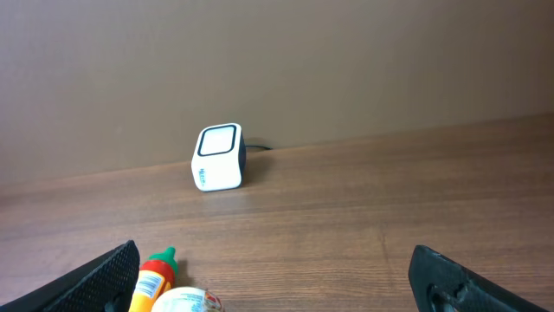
Operator: In the direction the gripper is pointing, how far off is the bottle at <158, 271> (inches)? Reply in plain English.
Robot: That'd be 6.1 inches.
Operator: Along the tool's up/down axis, how far is the bottle at <158, 271> from the gripper's pointing line (inches)? Reply in plain English.
Robot: Target offset 6.8 inches down.
Operator: How far to the side of the end effector does the bottle at <158, 271> lie (inches)? Reply in plain English.
Robot: Just about 5.1 inches left.
